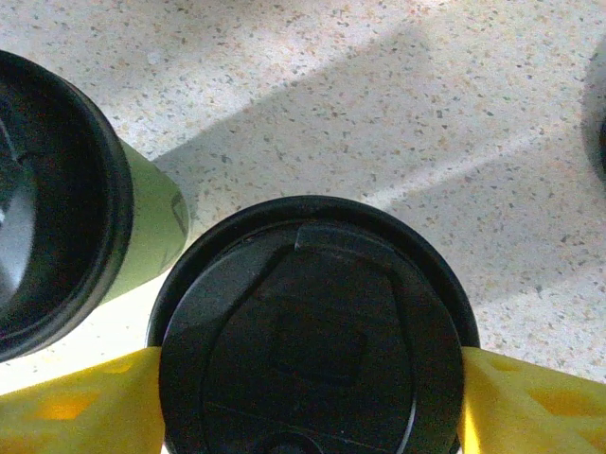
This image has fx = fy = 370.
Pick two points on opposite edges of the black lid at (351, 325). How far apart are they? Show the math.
Actual size ≈ 8.4 cm
Opposite edges: (151, 325), (474, 325)
Size in the image = 474 - 151 = 323 px
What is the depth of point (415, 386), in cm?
8.2
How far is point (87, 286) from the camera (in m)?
0.10
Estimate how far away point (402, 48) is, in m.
0.21
